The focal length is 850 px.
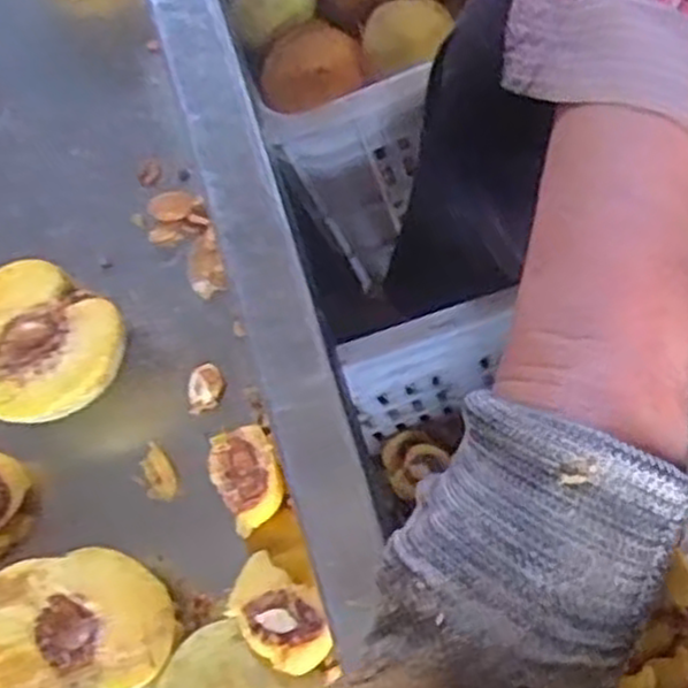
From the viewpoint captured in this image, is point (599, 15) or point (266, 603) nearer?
point (599, 15)

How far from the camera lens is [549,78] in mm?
265

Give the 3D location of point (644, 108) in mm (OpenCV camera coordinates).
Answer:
(87, -67, 238)

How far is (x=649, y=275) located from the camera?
0.702 feet

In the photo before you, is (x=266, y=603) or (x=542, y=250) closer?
(x=542, y=250)

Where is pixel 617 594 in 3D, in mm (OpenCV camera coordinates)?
(67, 62, 195)

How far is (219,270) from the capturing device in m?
0.385

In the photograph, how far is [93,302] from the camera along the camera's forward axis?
0.362m

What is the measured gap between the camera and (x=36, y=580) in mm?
328

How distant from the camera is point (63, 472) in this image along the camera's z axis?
0.401 m

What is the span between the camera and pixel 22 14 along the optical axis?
1.534 ft

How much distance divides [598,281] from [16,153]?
29.8 centimetres

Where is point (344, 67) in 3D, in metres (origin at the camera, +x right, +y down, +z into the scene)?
(0.007, -0.174, 0.577)

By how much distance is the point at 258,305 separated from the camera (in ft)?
1.066

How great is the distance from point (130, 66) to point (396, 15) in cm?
21.2

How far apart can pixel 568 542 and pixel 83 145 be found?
31.2 centimetres

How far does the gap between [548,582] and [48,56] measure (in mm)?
363

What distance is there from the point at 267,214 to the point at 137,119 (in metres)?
0.117

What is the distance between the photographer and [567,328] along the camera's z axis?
224 millimetres

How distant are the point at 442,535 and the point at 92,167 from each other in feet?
0.901
